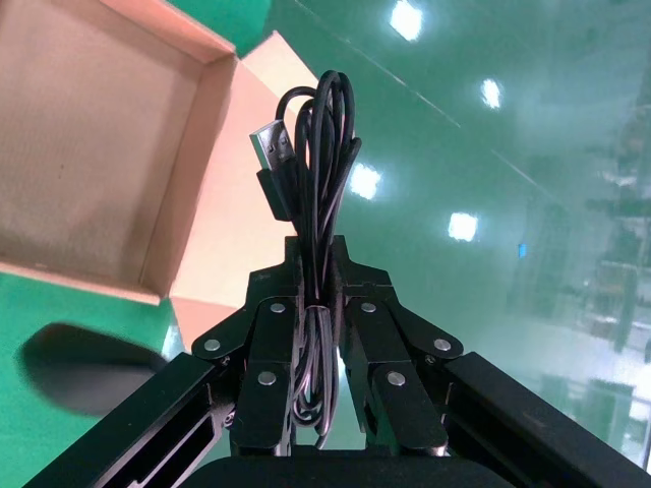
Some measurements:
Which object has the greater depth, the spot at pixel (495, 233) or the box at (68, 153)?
the spot at pixel (495, 233)
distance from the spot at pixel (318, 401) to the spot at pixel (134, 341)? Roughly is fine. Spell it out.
three hundred fourteen millimetres
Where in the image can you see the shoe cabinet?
not in frame
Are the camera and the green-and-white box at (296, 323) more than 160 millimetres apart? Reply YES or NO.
not found
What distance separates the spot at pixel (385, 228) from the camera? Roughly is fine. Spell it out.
six hundred forty-one millimetres
